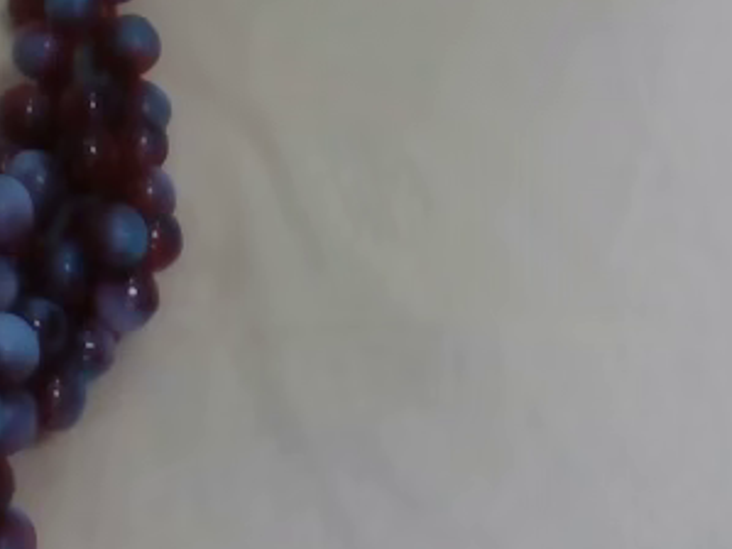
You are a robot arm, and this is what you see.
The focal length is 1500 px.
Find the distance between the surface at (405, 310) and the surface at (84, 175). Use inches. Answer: 3.9 inches
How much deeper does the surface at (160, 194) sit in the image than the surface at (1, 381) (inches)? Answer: 2.3 inches
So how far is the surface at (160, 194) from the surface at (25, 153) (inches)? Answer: 1.5 inches
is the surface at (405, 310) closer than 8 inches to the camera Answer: nope
